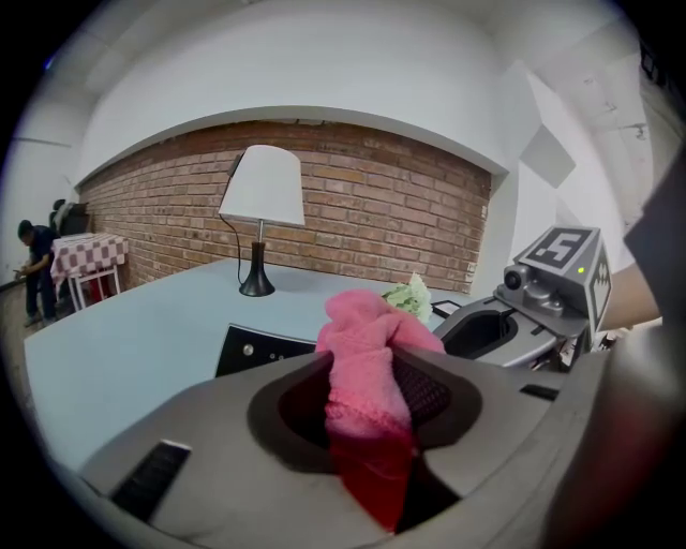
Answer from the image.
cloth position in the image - (x=371, y=360)
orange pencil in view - False.
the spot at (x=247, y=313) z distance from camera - 302 millimeters.
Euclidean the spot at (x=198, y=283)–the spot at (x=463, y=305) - 921 millimeters.
